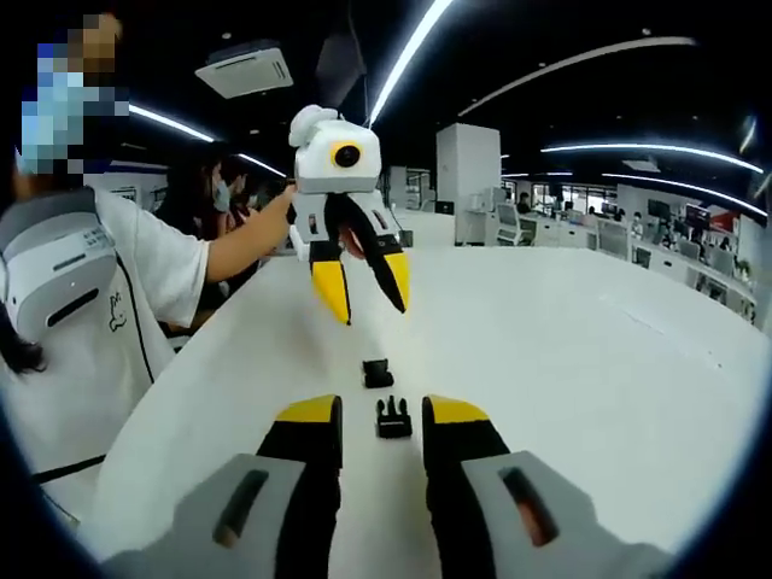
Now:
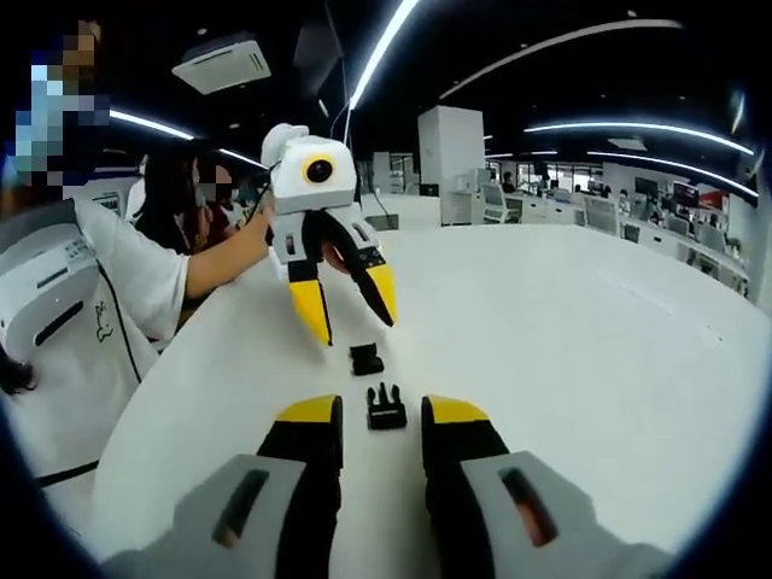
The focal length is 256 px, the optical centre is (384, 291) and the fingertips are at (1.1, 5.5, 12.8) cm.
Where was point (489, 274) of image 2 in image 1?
[498, 296]
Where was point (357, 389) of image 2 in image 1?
[367, 400]
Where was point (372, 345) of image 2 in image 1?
[383, 361]
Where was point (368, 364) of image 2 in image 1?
[379, 378]
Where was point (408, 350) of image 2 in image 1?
[416, 357]
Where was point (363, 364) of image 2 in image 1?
[374, 378]
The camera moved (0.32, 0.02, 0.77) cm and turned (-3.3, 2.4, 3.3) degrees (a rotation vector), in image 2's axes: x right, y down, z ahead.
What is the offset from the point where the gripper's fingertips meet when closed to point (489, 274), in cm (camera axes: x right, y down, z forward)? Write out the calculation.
In image 1: (498, 296)
Lens distortion: small
Without the rotation = (498, 296) rotated by (3.3, -2.4, -3.3) degrees = (485, 275)
Disparity in x = 485 - 489 = -4 px, too small to triangulate
Estimated depth ≈ 33.0 cm
Right of the camera ≈ 14.4 cm
Down from the camera ≈ -2.3 cm
Offset = (right, down, depth) - fingertips = (14.4, -2.3, 33.0) - (1.1, 5.5, 12.8) = (13.3, -7.8, 20.2) cm
Would closing now pinch that exact spot? no
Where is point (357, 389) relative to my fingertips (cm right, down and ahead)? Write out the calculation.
In image 1: (367, 400)
Lens distortion: small
Without the rotation = (367, 400) rotated by (3.3, -2.4, -3.3) degrees = (362, 384)
Disparity in x = 362 - 357 = 5 px, too small to triangulate
Estimated depth ≈ 15.4 cm
Right of the camera ≈ -1.7 cm
Down from the camera ≈ 6.3 cm
Offset = (right, down, depth) - fingertips = (-1.7, 6.3, 15.4) - (1.1, 5.5, 12.8) = (-2.8, 0.8, 2.6) cm
Would closing now pinch that exact spot? no
